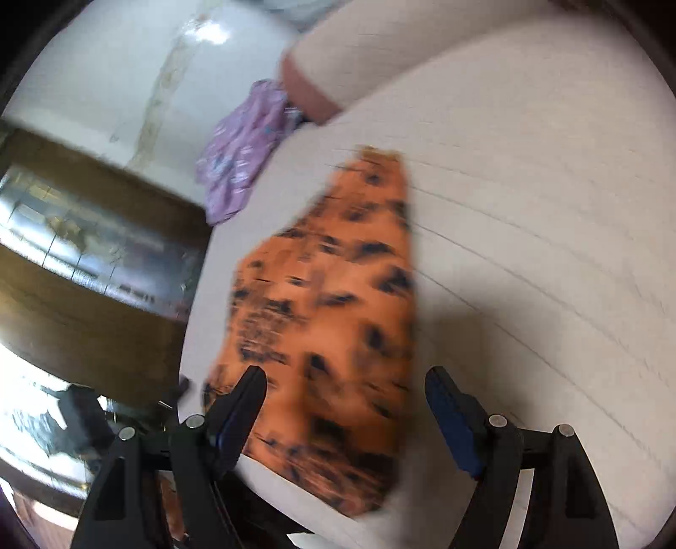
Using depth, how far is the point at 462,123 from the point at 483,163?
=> 72 mm
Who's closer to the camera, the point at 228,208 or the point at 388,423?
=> the point at 388,423
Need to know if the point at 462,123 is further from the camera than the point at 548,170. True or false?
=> true
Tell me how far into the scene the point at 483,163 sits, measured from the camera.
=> 166 mm
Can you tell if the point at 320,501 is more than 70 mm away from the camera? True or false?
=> true
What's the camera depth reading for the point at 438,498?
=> 105 mm
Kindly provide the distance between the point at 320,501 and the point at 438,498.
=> 104 mm
